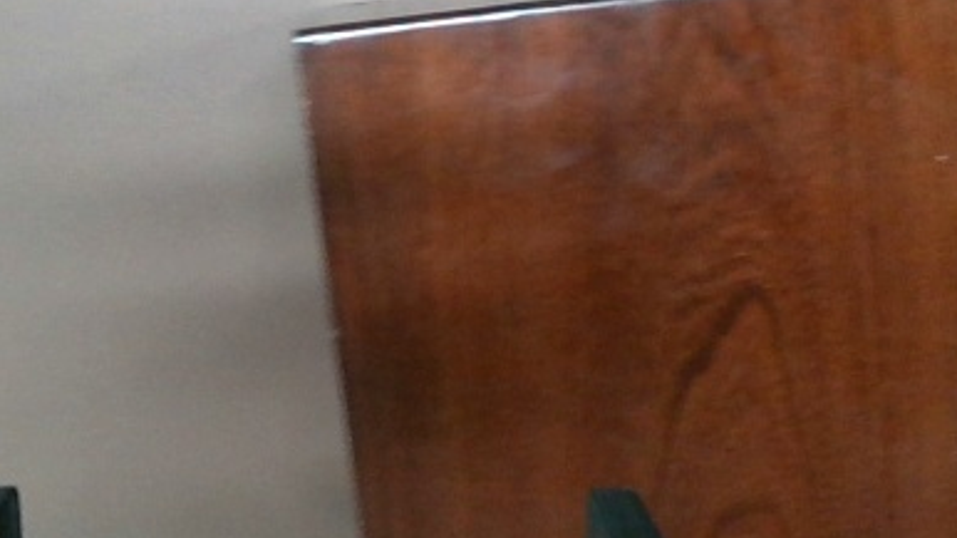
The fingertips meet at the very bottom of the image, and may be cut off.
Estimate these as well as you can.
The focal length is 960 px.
sideways offset of the box seen at (678, 326) from fingertips = right: 5.0 inches
remaining gripper advance to the box seen at (678, 326) = 7.7 inches
